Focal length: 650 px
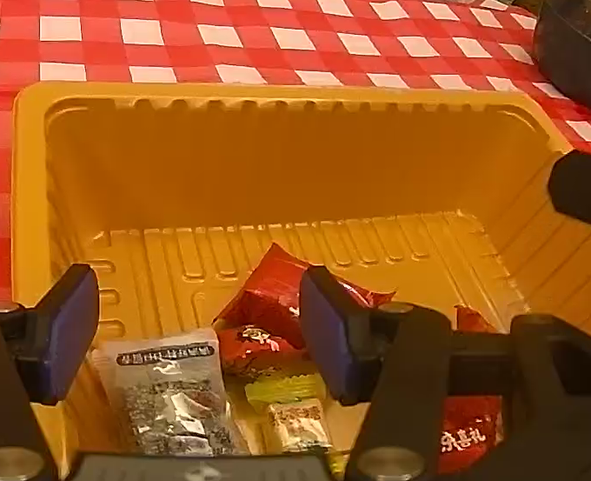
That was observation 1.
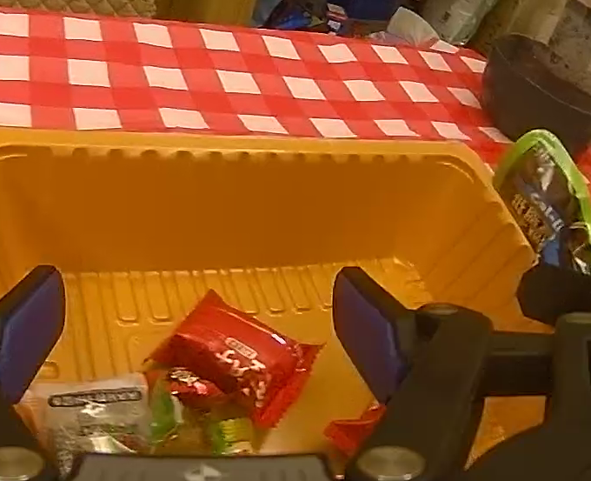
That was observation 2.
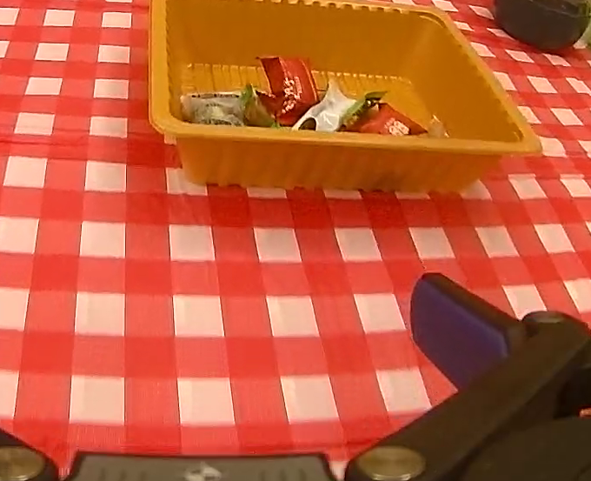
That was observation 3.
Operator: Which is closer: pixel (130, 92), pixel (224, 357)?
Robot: pixel (224, 357)
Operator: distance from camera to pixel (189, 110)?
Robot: It's roughly 0.476 meters from the lens.
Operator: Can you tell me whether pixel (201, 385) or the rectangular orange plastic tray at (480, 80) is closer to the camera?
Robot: Pixel (201, 385), it seems.
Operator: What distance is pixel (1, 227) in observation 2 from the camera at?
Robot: 0.256 meters, roughly.
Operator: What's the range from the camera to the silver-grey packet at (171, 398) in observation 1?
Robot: Roughly 0.222 meters from the viewpoint.
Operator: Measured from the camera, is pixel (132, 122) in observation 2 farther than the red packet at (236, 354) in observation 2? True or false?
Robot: true
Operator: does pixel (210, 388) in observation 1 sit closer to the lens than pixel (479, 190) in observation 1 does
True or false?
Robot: true
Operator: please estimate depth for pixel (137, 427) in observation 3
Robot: About 0.314 meters from the camera.
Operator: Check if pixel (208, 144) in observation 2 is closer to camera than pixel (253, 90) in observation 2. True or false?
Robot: true
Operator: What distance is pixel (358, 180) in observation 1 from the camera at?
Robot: It's 0.329 meters away.
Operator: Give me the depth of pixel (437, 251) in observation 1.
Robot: 0.344 meters, roughly.
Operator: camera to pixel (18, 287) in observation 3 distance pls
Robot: Pixel (18, 287) in observation 3 sits about 0.353 meters away.
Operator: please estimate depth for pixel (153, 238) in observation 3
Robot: I'd estimate 0.403 meters.
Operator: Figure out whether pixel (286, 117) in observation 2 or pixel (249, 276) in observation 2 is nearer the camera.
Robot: Pixel (249, 276) in observation 2, I think.
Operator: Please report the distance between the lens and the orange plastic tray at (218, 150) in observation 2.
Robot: Looks like 0.296 meters.
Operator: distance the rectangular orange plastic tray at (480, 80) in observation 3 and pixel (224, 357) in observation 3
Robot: That's roughly 0.310 meters.
